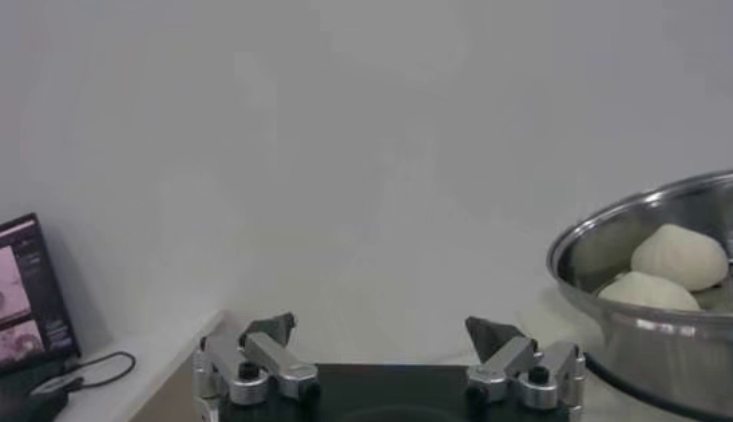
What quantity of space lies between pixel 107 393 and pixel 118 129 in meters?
0.415

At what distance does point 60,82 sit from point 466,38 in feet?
2.142

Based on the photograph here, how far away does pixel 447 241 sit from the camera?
693 mm

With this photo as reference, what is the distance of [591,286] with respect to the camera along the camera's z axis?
438mm

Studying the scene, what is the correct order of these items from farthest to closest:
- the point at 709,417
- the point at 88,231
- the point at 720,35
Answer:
the point at 88,231
the point at 720,35
the point at 709,417

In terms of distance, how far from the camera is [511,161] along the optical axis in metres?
0.663

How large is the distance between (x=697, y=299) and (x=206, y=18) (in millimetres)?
716

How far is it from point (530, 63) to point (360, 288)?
16.82 inches

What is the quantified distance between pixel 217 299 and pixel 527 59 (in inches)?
24.36

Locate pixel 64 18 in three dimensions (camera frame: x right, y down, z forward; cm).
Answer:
(-48.3, -30.8, 69.8)

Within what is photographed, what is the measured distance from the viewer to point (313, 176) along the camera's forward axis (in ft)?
2.290

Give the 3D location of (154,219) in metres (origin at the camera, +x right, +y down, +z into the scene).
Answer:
(-0.355, 0.014, 0.733)

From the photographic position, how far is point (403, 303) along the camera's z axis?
716 millimetres

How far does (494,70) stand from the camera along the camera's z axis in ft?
2.109

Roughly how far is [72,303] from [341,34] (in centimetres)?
64.8

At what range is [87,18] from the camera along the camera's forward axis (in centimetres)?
69.4

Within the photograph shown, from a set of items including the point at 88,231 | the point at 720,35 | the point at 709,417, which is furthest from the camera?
the point at 88,231

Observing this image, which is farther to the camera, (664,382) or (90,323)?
(90,323)

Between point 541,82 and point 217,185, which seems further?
point 217,185

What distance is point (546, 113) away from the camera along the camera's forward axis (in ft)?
2.118

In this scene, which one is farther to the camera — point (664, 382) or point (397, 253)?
point (397, 253)

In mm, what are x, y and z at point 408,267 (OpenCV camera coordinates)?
(68, 90, 706)

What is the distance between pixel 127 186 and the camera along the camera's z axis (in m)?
0.730
